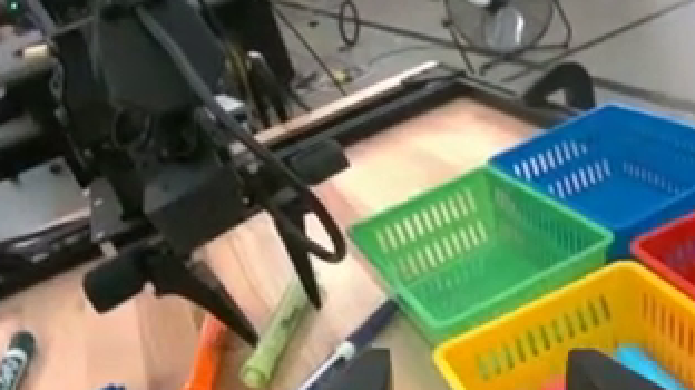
Determine the distance from the surface at (569, 47) to the surface at (464, 230). Reply in plain English.
Answer: Around 126.5 inches, point to point.
From this vantage point, how far off is the surface at (569, 47)? Reply in plain English.
Answer: Depth: 136.8 inches.
how far away is the surface at (464, 230) from the camera in this shot
Reply in plain English.
Answer: The camera is 20.0 inches from the surface at (464, 230).
Which object lies further away from the lens, the surface at (266, 384) or the surface at (350, 270)? Reply in plain English.
Answer: The surface at (350, 270), by depth.
How far apart, point to point, are the surface at (159, 295) and the surface at (350, 270)? Reply in plain English.
Answer: I'd say 5.9 inches.
Find the depth of the surface at (593, 362). Reply in plain English.
Answer: Close to 3.8 inches.
